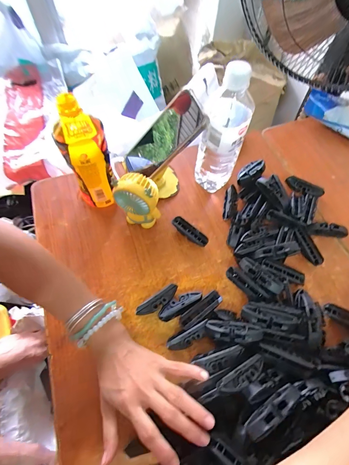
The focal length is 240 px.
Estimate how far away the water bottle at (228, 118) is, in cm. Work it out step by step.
Endpoints: (246, 61), (203, 187)
Real size ≈ 21.7 cm
Apparent size = √((246 - 203)² + (187 - 61)²) = 133 px
Distance = focal length × real size / apparent size = 240 × 21.7 / 133 = 39.2 cm
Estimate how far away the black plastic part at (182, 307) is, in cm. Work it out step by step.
Endpoints: (159, 317), (201, 293)
Real size ≈ 7.4 cm
Apparent size = √((201 - 159)² + (317 - 293)²) = 48 px
Distance = focal length × real size / apparent size = 240 × 7.4 / 48 = 37.0 cm
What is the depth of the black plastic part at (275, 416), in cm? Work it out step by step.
Endpoints: (248, 436), (298, 389)
Real size ≈ 7.6 cm
Apparent size = √((298 - 248)² + (436 - 389)²) = 69 px
Distance = focal length × real size / apparent size = 240 × 7.6 / 69 = 26.4 cm
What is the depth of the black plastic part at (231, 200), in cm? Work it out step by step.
Endpoints: (233, 184), (228, 220)
Real size ≈ 6.6 cm
Apparent size = √((233 - 228)² + (220 - 184)²) = 36 px
Distance = focal length × real size / apparent size = 240 × 6.6 / 36 = 44.0 cm
